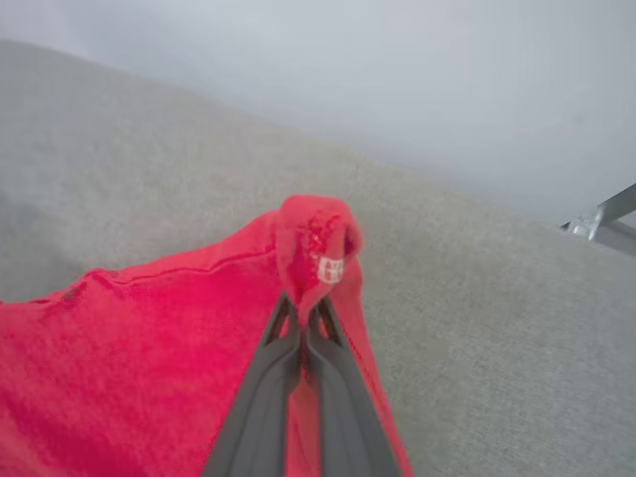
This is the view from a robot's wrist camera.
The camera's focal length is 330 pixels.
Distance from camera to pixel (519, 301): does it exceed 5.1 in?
yep
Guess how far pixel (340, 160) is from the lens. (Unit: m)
approx. 0.300 m
